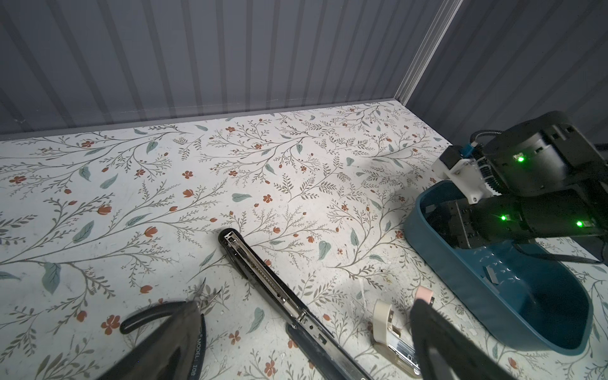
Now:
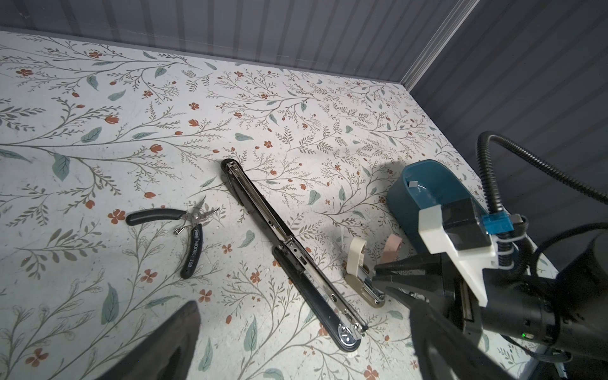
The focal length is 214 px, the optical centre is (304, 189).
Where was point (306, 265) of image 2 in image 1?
[326, 344]
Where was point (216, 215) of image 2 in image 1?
[219, 297]
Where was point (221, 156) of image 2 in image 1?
[220, 224]
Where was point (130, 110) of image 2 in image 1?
[123, 194]
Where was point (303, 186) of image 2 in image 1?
[311, 239]
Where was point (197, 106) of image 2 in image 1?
[190, 174]
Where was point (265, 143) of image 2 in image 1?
[264, 198]
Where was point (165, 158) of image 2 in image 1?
[160, 241]
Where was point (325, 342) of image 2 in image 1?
out of view
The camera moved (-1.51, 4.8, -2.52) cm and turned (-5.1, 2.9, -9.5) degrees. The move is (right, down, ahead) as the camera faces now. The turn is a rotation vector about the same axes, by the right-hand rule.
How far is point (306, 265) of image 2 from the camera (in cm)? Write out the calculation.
Same point in image 1: (326, 344)
Lens distortion: small, but non-square pixels can throw off triangulation
Depth by eye ≈ 27.3 cm
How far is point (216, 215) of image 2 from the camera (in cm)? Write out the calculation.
Same point in image 1: (219, 297)
Lens distortion: small, but non-square pixels can throw off triangulation
Depth by eye ≈ 29.2 cm
